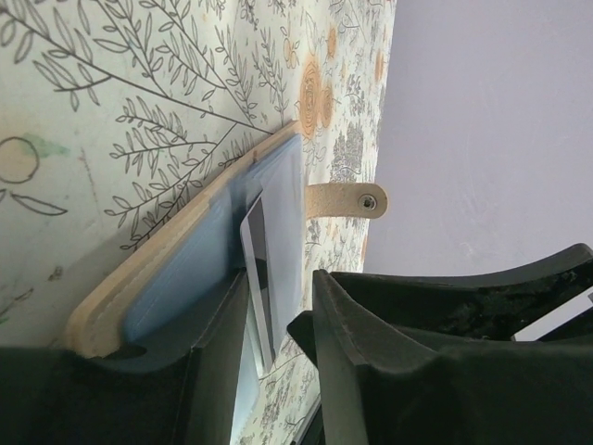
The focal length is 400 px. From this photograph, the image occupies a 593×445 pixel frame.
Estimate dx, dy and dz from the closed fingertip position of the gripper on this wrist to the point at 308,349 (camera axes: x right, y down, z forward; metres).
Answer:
(0.011, 0.031, 0.010)

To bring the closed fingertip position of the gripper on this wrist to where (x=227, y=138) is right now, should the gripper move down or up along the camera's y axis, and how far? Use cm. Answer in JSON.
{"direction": "up", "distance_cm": 4.9}

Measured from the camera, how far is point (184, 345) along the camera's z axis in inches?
3.05

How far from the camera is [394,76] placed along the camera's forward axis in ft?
2.007

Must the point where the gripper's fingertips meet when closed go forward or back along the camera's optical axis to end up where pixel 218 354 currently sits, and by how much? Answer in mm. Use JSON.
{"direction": "back", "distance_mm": 53}

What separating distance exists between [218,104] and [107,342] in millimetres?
80

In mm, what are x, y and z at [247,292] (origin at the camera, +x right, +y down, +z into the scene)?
(-18, 25, 143)

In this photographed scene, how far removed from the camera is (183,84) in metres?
0.109

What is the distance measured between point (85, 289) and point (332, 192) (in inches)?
6.54

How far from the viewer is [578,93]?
1.796 ft

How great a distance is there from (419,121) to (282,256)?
1.633ft

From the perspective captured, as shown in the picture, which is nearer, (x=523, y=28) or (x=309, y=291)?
(x=309, y=291)

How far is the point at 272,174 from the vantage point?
0.539 feet

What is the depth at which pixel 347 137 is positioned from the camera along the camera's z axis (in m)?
0.346

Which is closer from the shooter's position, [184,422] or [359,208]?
[184,422]

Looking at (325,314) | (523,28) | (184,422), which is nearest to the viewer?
(184,422)

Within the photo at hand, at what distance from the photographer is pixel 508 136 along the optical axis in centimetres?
57.4

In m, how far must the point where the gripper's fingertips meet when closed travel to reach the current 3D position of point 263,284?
0.011

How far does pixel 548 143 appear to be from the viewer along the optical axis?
0.559 m

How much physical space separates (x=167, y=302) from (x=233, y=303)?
0.078 feet

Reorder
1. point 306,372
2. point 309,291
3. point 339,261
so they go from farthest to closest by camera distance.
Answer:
point 339,261, point 306,372, point 309,291

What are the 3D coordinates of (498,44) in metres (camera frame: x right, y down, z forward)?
(0.288, -0.253, 0.573)

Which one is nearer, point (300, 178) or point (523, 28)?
point (300, 178)

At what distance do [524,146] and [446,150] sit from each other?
0.104 metres

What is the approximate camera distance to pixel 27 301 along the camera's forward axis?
0.071 m

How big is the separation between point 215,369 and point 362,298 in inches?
4.41

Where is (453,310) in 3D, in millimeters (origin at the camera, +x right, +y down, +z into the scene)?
(72, 40, 183)
